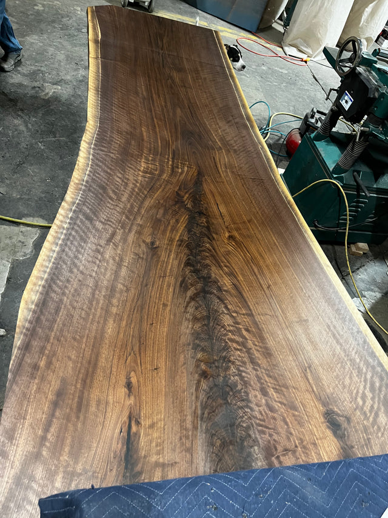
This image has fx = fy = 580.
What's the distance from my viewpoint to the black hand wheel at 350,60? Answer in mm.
The black hand wheel at 350,60 has a depth from the camera of 2942 mm.
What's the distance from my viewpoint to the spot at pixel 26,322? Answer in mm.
The spot at pixel 26,322 has a depth from the camera of 1675 mm.
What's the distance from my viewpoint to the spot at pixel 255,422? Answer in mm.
The spot at pixel 255,422 has a depth from the camera of 1655 mm.
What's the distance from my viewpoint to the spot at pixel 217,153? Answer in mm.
The spot at pixel 217,153 has a depth from the camera of 2310 mm.
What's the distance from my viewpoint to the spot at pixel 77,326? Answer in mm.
The spot at pixel 77,326 has a depth from the camera of 1699 mm.
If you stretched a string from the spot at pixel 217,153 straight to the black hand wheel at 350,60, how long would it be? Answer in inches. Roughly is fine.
The black hand wheel at 350,60 lies at a distance from the spot at pixel 217,153 of about 44 in.
